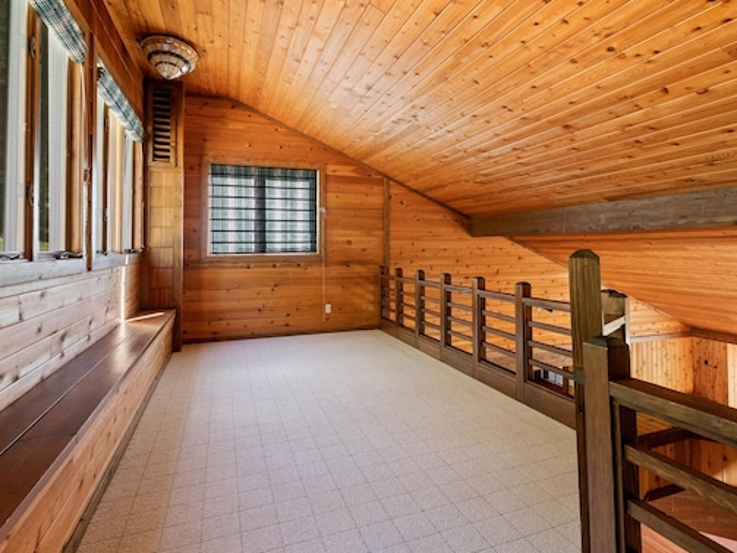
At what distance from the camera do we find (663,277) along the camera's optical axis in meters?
4.48

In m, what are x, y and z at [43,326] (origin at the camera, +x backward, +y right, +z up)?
(-2.00, -1.49, -0.23)

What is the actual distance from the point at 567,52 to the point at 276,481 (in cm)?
271

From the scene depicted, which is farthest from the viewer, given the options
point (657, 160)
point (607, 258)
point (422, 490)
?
point (607, 258)

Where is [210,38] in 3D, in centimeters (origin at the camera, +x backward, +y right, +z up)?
(-343, -128, 193)

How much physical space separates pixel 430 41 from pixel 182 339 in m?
3.95

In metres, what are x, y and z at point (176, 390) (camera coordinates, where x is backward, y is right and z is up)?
(-3.29, -1.45, -0.87)

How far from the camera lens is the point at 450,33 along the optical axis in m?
2.48

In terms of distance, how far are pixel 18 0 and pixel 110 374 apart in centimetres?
167

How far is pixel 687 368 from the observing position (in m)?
5.90

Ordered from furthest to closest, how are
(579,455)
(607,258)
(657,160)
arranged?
1. (607,258)
2. (657,160)
3. (579,455)

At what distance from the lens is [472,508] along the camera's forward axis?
1753 millimetres

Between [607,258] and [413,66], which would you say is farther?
[607,258]

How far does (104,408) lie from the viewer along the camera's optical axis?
72.5 inches

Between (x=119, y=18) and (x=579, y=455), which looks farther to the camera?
(x=119, y=18)

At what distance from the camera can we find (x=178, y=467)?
7.05 feet

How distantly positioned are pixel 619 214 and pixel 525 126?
124 cm

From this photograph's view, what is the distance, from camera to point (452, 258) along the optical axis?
5842 mm

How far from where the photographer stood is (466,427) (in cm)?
253

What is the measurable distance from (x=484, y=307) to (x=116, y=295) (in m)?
2.95

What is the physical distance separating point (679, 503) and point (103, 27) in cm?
455

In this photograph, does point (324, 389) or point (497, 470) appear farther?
point (324, 389)

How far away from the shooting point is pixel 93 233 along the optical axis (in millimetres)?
2564
